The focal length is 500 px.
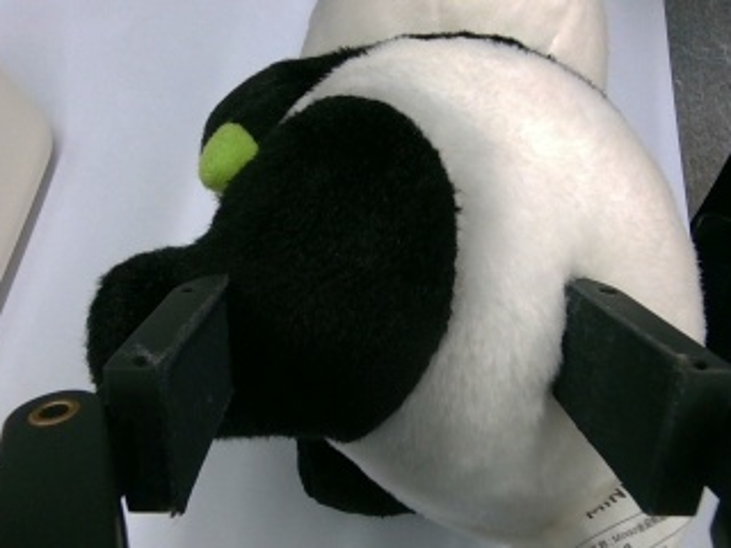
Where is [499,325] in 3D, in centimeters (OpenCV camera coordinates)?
(2.9, 1.1, 11.0)

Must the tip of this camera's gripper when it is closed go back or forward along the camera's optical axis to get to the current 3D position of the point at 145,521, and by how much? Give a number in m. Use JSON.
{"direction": "forward", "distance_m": 0.092}

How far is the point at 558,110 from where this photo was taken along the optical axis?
0.12 metres

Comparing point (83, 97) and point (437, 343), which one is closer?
point (437, 343)

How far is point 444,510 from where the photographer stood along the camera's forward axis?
122mm

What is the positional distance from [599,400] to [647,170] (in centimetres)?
7.0

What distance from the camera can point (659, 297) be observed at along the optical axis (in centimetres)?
10.4

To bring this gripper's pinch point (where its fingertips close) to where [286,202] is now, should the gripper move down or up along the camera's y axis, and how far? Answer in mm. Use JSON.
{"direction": "up", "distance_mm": 24}

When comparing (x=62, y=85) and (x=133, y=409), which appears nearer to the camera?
(x=133, y=409)

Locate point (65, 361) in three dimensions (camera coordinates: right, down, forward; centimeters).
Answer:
(-14.9, 4.4, 23.8)

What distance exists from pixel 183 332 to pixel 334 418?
2.04 inches

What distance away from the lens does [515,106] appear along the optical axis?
0.12 meters

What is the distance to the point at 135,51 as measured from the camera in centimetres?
31.6

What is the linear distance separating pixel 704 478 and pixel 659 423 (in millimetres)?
10

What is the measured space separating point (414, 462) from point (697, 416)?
0.213 ft

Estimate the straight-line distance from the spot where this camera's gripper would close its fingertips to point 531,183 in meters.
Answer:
0.04

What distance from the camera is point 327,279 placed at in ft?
0.35

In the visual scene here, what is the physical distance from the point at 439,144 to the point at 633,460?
7.3cm

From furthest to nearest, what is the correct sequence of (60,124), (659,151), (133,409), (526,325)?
1. (60,124)
2. (659,151)
3. (526,325)
4. (133,409)

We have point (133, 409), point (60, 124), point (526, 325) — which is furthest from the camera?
point (60, 124)

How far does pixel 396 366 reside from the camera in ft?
0.35

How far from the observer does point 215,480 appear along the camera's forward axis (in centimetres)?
21.0

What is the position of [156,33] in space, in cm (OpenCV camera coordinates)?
(-13.8, -15.9, 31.9)

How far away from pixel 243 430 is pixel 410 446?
0.04 m

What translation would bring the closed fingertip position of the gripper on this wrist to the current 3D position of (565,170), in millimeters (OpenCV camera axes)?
(41, -32, 3)

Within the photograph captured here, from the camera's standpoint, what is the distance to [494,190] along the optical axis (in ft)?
0.37

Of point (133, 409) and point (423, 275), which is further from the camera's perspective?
point (423, 275)
